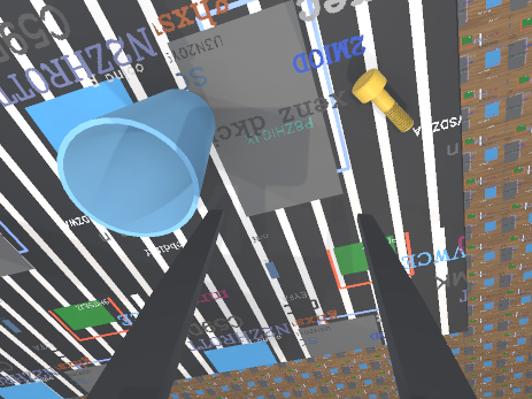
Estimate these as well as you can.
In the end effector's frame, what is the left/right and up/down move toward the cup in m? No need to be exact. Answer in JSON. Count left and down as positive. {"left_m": 0.11, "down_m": 0.00}
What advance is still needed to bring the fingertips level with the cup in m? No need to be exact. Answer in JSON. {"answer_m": 0.05}
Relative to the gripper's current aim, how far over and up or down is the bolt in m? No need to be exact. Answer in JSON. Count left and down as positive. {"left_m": -0.06, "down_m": -0.05}
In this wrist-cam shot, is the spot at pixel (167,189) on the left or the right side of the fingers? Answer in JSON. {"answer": "left"}
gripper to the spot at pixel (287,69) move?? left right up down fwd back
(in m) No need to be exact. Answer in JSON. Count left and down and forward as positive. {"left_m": 0.00, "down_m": -0.06, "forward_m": 0.10}
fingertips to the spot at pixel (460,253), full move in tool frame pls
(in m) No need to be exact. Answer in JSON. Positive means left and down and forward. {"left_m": -0.17, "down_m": 0.12, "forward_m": 0.10}
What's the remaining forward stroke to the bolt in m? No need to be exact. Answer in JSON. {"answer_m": 0.07}
